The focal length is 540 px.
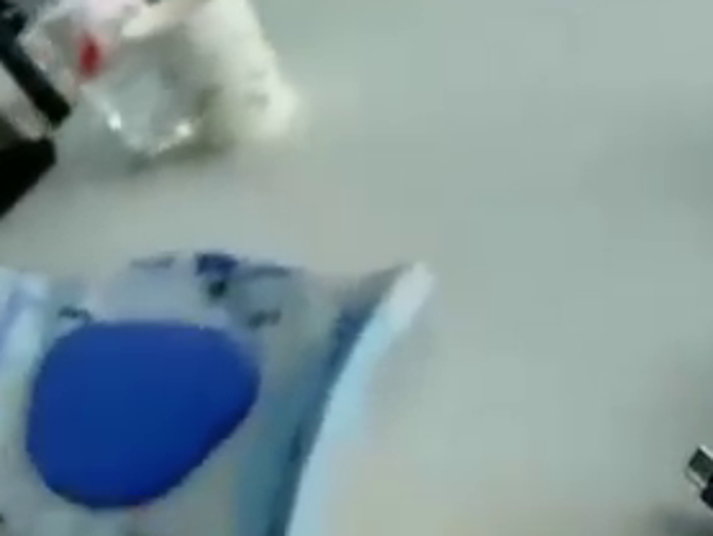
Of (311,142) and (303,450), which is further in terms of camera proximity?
(311,142)

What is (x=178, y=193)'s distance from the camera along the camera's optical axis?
10.72 inches

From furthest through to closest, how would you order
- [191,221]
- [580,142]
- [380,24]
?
[380,24] > [191,221] > [580,142]

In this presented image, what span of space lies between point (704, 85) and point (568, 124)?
7.1 centimetres

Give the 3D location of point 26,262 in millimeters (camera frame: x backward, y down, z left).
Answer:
(-296, -7, 204)

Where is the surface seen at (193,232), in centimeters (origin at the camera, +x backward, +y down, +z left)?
(-24.1, -1.7, 7.4)

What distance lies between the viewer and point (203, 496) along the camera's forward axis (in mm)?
142

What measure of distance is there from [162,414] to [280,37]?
308mm

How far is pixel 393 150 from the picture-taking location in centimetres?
22.8

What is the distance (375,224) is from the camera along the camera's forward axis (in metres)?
0.200

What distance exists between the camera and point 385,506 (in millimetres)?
128

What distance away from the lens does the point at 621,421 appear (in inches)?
4.78

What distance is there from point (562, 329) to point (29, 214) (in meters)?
0.363

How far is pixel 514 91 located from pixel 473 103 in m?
0.020

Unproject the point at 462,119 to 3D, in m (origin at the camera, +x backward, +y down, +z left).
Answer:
(-0.226, -0.064, -0.047)

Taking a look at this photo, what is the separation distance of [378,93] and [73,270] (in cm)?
18.5

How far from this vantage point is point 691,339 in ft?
0.420

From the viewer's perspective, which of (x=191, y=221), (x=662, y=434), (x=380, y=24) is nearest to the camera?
(x=662, y=434)

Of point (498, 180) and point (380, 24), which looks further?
point (380, 24)

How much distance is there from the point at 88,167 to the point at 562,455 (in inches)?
14.01

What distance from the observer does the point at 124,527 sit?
14.3 centimetres

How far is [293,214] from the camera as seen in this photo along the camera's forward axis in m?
0.223

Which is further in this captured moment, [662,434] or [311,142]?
[311,142]
